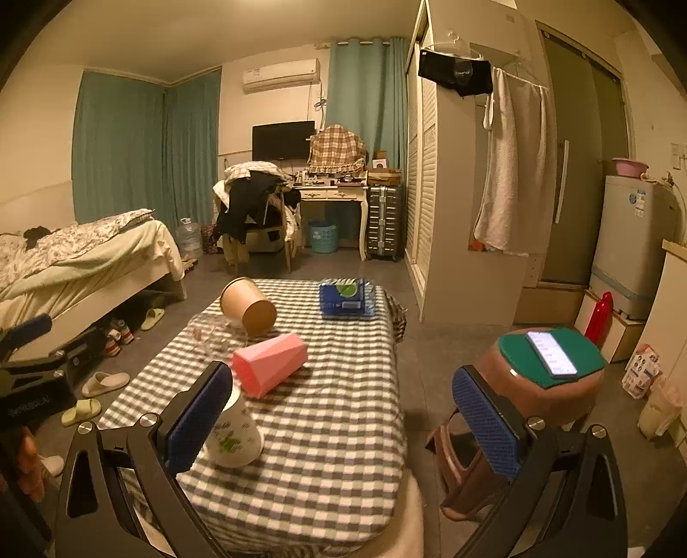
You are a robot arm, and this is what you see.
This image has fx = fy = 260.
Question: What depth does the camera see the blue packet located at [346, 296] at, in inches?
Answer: approx. 19.8 in

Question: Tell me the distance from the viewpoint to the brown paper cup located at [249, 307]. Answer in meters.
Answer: approx. 0.419 m

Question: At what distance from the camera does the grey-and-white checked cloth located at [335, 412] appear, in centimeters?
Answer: approx. 29.5 cm

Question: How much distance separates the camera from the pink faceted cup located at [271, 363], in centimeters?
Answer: approx. 31.5 cm

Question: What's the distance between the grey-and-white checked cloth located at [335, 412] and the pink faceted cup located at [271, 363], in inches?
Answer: approx. 4.0 in

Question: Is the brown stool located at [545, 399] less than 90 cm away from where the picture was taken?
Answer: yes

